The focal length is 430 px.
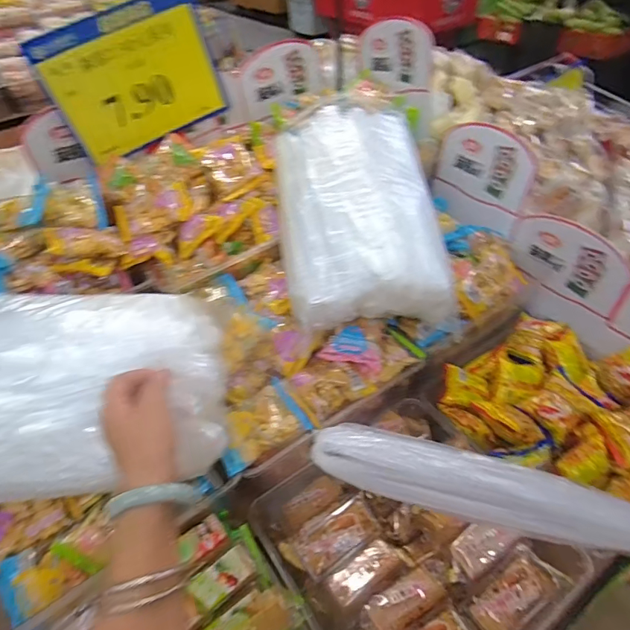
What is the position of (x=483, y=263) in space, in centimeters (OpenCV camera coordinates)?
(27.7, -8.5, 71.1)

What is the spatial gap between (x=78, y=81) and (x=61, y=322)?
469 millimetres

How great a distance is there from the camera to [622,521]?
0.318 meters

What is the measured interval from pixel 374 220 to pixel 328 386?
22.5 centimetres

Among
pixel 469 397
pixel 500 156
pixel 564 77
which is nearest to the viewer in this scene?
pixel 469 397

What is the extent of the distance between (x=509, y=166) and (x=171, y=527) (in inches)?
29.43

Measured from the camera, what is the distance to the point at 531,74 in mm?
2175

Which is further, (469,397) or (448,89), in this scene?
(448,89)

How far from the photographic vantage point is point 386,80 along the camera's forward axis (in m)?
0.926

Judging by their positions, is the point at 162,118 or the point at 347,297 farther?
the point at 162,118

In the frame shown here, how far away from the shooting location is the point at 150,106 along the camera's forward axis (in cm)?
78.2

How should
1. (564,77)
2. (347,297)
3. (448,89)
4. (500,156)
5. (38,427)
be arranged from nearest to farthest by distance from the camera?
1. (38,427)
2. (347,297)
3. (500,156)
4. (448,89)
5. (564,77)

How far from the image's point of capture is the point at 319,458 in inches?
13.99

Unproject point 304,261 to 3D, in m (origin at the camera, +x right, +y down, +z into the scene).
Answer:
(-0.014, -0.070, 0.566)

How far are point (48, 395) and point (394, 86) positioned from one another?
865 mm

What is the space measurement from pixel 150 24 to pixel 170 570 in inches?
31.38

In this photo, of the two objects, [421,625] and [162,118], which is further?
[162,118]

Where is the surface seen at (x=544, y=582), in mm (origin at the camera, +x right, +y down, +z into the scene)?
(252, 294, 475)

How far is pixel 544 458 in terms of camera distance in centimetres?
58.2

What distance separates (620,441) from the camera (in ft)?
1.989

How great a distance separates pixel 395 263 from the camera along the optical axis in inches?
21.44

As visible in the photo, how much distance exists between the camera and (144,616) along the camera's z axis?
29.1 centimetres

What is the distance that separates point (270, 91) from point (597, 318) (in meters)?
0.771
